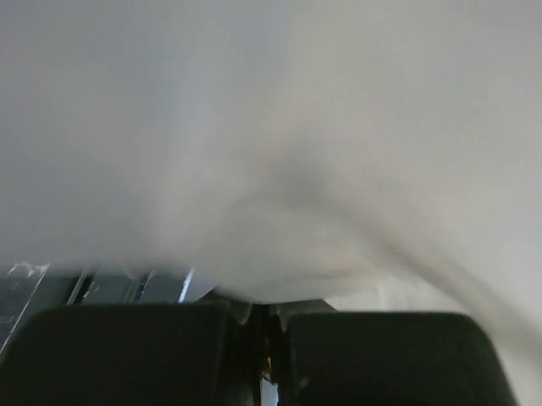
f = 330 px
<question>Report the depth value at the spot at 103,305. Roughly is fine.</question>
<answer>The camera is 3 centimeters from the spot at 103,305.</answer>
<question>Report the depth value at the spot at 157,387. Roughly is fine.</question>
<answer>The camera is 3 centimeters from the spot at 157,387.</answer>
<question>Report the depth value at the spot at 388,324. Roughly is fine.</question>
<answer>The camera is 3 centimeters from the spot at 388,324.</answer>
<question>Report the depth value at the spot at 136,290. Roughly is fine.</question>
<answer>The camera is 36 centimeters from the spot at 136,290.</answer>
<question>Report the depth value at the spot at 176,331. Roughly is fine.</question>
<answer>The camera is 3 centimeters from the spot at 176,331.</answer>
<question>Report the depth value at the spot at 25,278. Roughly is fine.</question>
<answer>The camera is 27 centimeters from the spot at 25,278.</answer>
